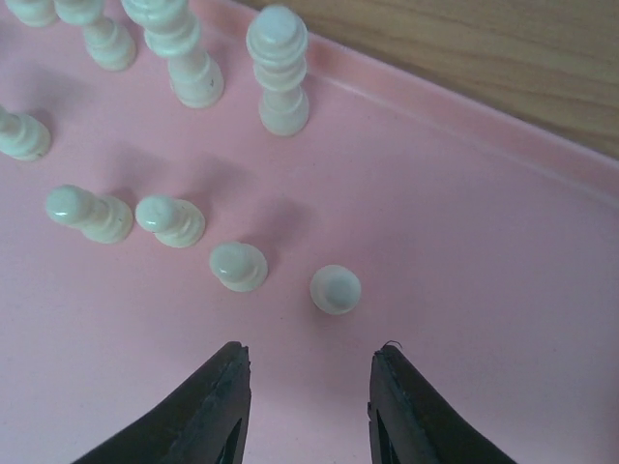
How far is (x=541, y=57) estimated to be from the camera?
145 mm

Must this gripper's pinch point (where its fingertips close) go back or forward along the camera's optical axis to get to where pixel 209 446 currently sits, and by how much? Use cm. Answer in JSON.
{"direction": "back", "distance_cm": 3.0}

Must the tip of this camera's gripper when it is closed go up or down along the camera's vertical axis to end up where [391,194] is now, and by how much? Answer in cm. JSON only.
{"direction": "up", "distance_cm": 4.6}

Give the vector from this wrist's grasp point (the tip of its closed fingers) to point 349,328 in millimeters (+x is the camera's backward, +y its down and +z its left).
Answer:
(-29, -2, -12)

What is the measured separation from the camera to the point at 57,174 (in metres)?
0.131

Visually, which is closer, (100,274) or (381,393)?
(381,393)

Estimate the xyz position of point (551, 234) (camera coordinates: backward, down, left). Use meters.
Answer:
(-0.130, 0.001, -0.084)

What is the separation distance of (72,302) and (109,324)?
0.015m

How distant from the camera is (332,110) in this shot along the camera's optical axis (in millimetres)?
136

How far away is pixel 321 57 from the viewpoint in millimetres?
131

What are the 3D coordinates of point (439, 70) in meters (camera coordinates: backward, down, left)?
(-0.143, -0.061, -0.049)

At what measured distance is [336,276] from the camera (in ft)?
0.401

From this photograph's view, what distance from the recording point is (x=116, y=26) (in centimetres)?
12.7

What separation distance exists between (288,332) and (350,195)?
0.050 meters

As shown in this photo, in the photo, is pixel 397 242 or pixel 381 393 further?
pixel 397 242

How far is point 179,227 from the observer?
4.56 inches

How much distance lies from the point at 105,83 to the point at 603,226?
18.4 cm

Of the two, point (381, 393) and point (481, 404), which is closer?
point (381, 393)

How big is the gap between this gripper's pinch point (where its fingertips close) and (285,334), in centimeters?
3.0

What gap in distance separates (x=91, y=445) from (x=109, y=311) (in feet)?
0.135

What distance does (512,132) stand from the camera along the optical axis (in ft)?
0.417

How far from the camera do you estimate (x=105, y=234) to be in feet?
0.397

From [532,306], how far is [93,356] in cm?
14.6

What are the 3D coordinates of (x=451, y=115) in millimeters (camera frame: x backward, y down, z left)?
(-130, -40, -49)

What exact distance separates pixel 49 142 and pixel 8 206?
1.02 inches
